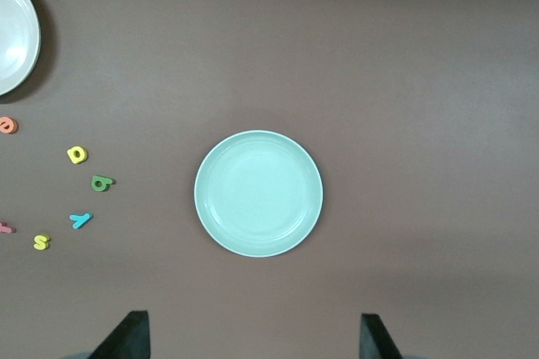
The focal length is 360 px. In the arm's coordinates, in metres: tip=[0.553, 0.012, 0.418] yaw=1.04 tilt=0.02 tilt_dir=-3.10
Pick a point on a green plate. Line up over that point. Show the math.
Green plate: at (258, 194)
Spot straight below the gripper: (275, 202)
Offset right in the image: about -0.027 m
Offset up in the image: about 0.013 m
Image right, in the arm's axes = (cos(yaw), sin(yaw)) = (cos(1.04), sin(1.04)) = (0.506, 0.862)
Image up, in the arm's axes = (-sin(yaw), cos(yaw)) = (-0.862, 0.506)
Move = offset right * image right + offset up * image up = -0.027 * (0.506, 0.862) + 0.013 * (-0.862, 0.506) = (-0.025, -0.017) m
New position = tip + move = (0.553, 0.012) + (-0.025, -0.017) = (0.528, -0.005) m
Distance to move = sqrt((-0.025)^2 + (-0.017)^2) = 0.030 m
Lined up already (within 0.02 m)? 0.030 >= 0.02, so no
